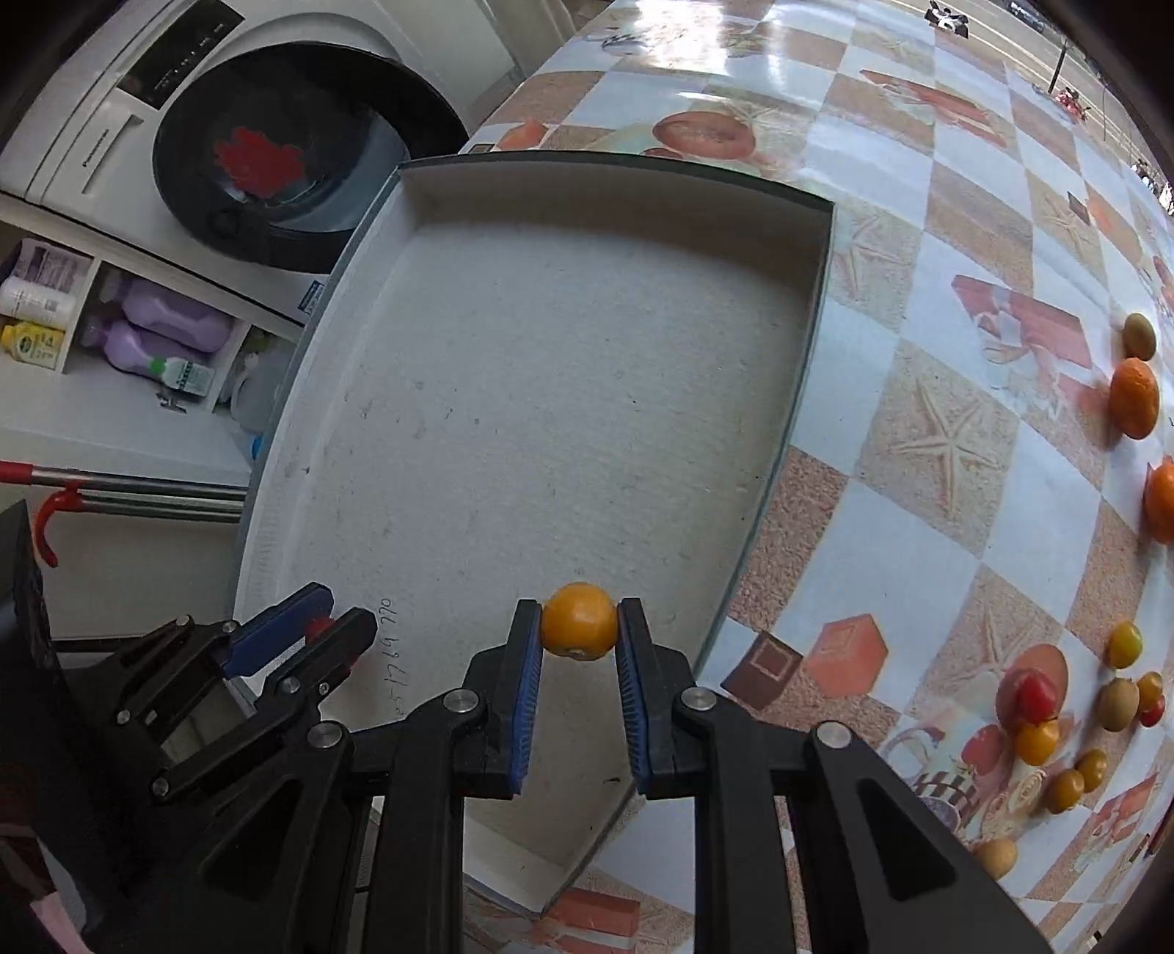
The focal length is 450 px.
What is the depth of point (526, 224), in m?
0.18
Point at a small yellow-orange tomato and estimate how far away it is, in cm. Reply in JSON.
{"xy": [578, 621], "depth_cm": 10.7}
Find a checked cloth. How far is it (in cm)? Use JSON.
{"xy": [947, 441], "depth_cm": 12.5}
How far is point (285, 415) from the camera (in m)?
0.18
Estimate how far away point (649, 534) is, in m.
0.15
